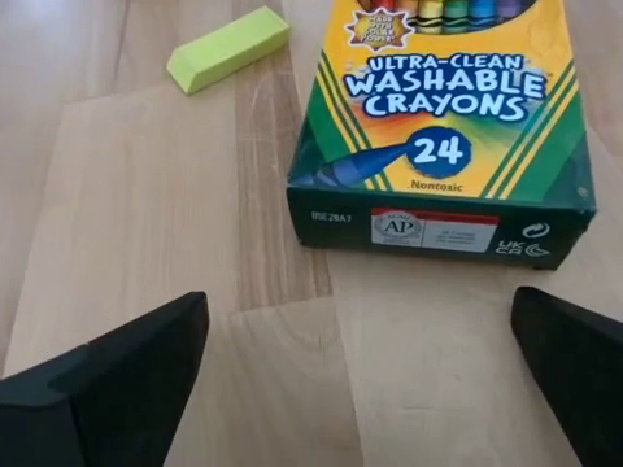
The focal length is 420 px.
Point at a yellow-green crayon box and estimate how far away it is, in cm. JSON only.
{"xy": [440, 170], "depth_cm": 10.1}
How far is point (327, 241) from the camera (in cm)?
12.1
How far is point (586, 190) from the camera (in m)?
0.095
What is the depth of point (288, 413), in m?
0.106
